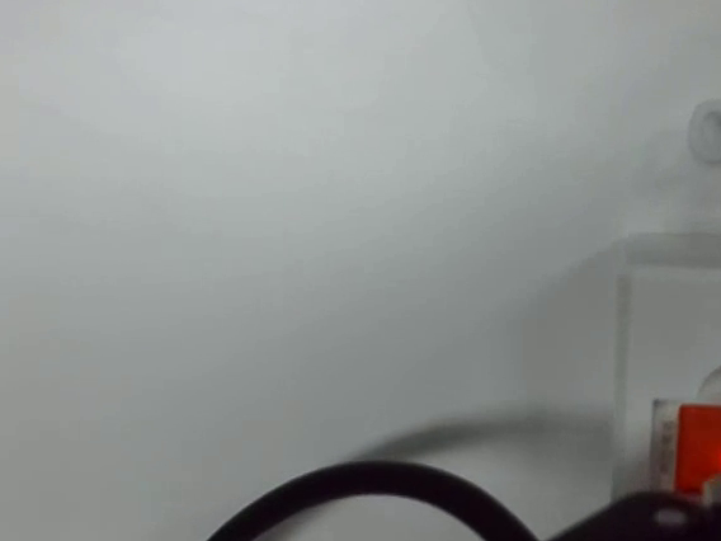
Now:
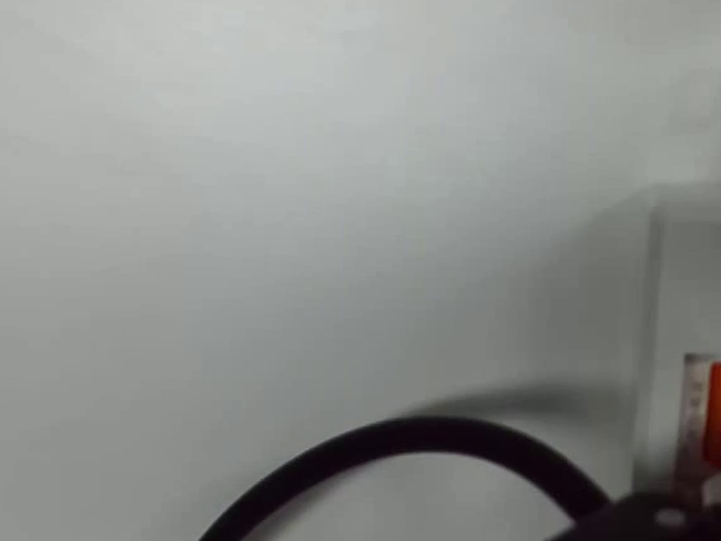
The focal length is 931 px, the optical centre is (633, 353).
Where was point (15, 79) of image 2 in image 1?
[47, 158]
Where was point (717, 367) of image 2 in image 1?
[685, 408]
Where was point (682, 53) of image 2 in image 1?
[650, 119]
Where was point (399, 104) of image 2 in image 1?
[393, 171]
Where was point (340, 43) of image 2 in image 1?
[339, 118]
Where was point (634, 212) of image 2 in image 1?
[611, 262]
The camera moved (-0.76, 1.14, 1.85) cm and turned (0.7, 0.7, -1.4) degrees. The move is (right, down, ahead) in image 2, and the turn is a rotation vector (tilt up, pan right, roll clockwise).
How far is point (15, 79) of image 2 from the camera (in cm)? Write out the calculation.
Same point in image 1: (47, 158)
Lens distortion: small
Corrected for the turn = (47, 158) rotated by (-0.7, -0.7, 1.4) degrees = (37, 154)
Shift in y = 154 - 79 = 75 px
Pixels from centre = 154 - 353 = -199 px
Depth = (focal length × move down - pixels from centre × move ahead) / shift = (931 × 1.14 - (-199) × 1.85) / 75 = (1061.34 - (-368.15)) / 75 = 1429.49 / 75 = 19.1 cm
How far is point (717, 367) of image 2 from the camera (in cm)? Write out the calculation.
Same point in image 1: (685, 408)
Lens distortion: small
Corrected for the turn = (685, 408) rotated by (-0.7, -0.7, 1.4) degrees = (672, 421)
Shift in y = 421 - 367 = 54 px
Pixels from centre = 421 - 353 = 68 px
Depth = (focal length × move down - pixels from centre × move ahead) / shift = (931 × 1.14 - 68 × 1.85) / 54 = (1061.34 - 125.8) / 54 = 935.54 / 54 = 17.3 cm
